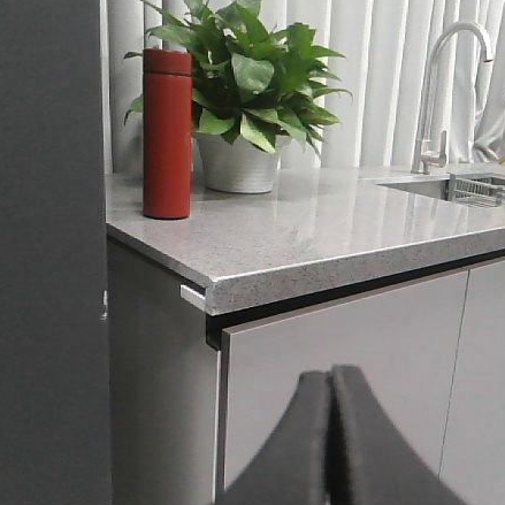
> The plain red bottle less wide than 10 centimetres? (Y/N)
Y
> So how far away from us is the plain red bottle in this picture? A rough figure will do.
82 centimetres
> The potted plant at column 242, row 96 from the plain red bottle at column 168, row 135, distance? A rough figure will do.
22 centimetres
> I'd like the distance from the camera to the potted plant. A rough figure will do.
100 centimetres
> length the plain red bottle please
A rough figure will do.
24 centimetres
